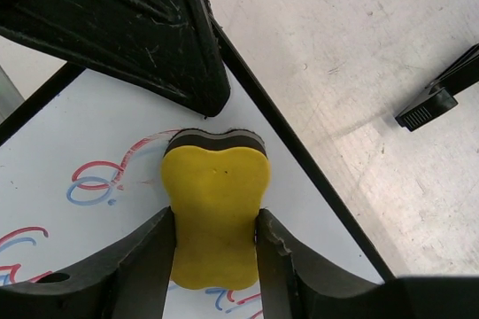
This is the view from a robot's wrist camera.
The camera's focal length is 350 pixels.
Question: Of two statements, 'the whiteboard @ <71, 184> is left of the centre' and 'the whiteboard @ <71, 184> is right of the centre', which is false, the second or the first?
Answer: the second

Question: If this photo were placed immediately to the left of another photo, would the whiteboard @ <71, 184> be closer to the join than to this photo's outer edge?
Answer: no

